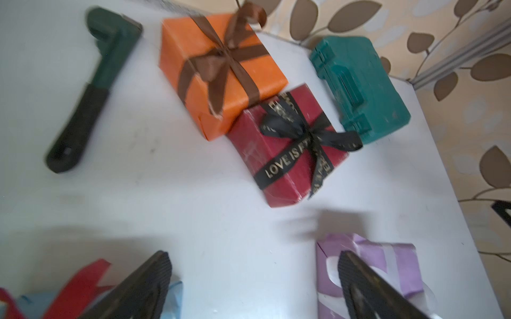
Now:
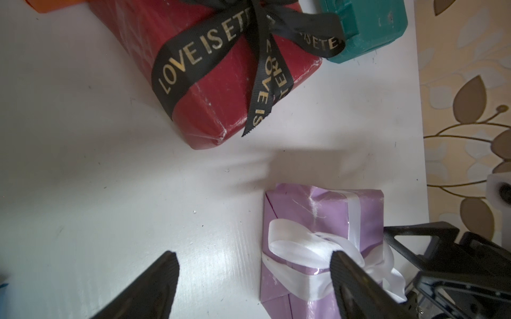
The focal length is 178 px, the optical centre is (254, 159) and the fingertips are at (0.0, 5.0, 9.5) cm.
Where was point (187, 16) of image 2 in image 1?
[282, 143]
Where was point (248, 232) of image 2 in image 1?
[305, 274]
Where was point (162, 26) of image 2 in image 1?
[271, 148]
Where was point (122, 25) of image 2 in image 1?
[249, 146]
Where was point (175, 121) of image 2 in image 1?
[268, 191]
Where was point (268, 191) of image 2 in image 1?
[318, 240]
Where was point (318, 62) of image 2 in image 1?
[347, 154]
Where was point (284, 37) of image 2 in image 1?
[326, 145]
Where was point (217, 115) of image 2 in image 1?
[297, 188]
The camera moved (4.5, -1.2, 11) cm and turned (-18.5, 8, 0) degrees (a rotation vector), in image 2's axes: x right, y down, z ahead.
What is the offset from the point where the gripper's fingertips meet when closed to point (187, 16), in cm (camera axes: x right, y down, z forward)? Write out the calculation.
Match in image 1: (282, 143)
Lens distortion: small
Corrected for the turn = (282, 143) rotated by (18.5, -8, 0) degrees = (258, 82)
Shift in x = 258 - 187 = 71 px
Pixels from centre = 258 - 254 = 4 px
Depth = (focal length * move right - pixels from centre * move ahead) / shift = (178 * 4.5 - 4 * 11) / 71 = (801 - 44) / 71 = 757 / 71 = 10.7 cm
Right of the camera: about -4.1 cm
Down from the camera: about -8.1 cm
From the fingertips = (right, down, depth) - fingertips = (-4.1, -8.1, 10.7) - (0.0, 5.0, 9.5) = (-4.1, -13.1, 1.2) cm
Between the fingers? no
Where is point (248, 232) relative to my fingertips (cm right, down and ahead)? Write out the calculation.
Match in image 1: (305, 274)
Lens distortion: small, but non-square pixels can throw off triangulation
Depth by eye: about 21.1 cm
Right of the camera: about -0.8 cm
Down from the camera: about 8.1 cm
From the fingertips = (right, down, depth) - fingertips = (-0.8, 8.1, 21.1) - (0.0, 5.0, 9.5) = (-0.8, 3.1, 11.6) cm
Between the fingers? no
